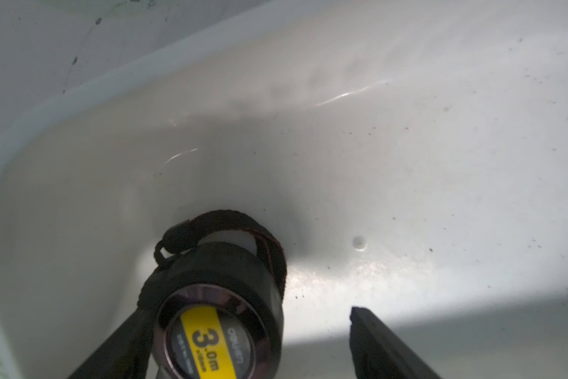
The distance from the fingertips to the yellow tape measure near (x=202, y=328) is 0.02 m.
